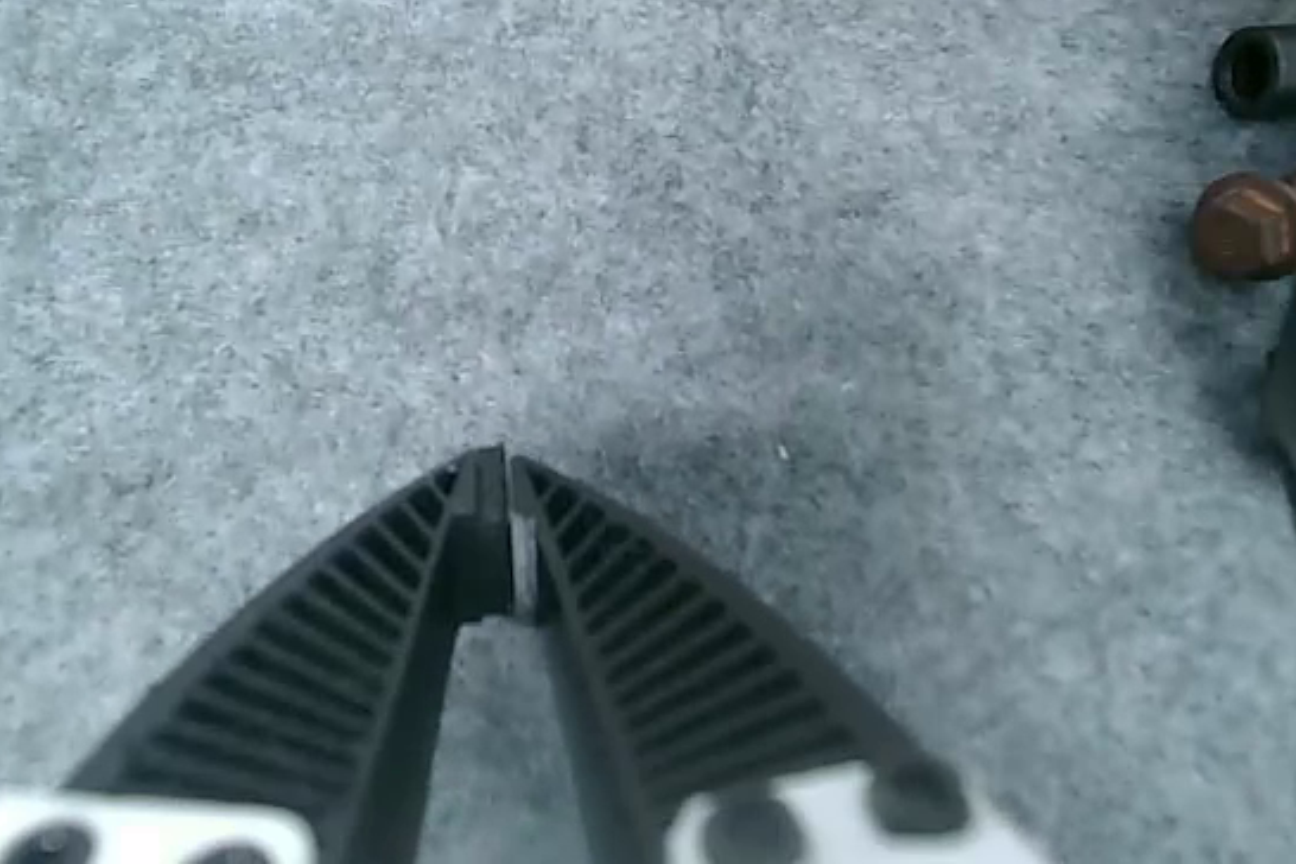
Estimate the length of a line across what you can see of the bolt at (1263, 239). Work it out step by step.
Actual size ≈ 1.8 cm
Opposite edges: (1263, 176), (1263, 278)
Size in the image = 278 − 176 = 102 px
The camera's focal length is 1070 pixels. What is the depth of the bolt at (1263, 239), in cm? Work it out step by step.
Depth = focal length × actual size ÷ size in the image = 1070 × 1.8 ÷ 102 = 18.9 cm
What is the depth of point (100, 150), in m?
0.20
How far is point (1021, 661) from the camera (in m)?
0.17
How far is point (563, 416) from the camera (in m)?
0.18
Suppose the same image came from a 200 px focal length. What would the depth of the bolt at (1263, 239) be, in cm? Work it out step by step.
Depth = focal length × actual size ÷ size in the image = 200 × 1.8 ÷ 102 = 3.5 cm
